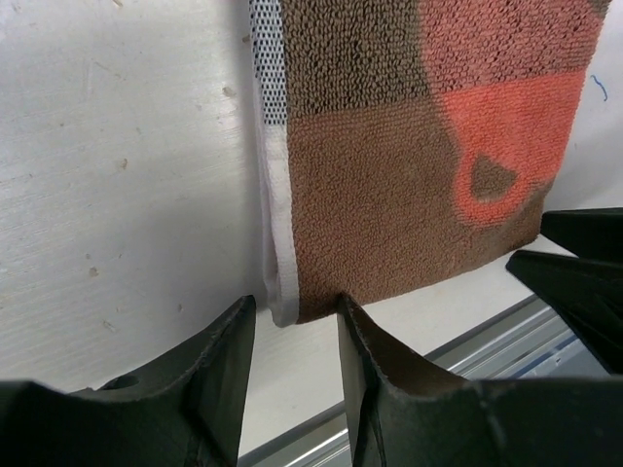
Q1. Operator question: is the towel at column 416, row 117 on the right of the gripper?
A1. Yes.

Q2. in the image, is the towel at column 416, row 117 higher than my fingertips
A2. Yes.

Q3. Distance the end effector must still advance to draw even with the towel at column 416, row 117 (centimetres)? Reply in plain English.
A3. The towel at column 416, row 117 lies ahead of the gripper tips, along the gripper axis, by 3.2 cm.

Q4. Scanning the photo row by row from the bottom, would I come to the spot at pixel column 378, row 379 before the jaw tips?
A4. Yes.

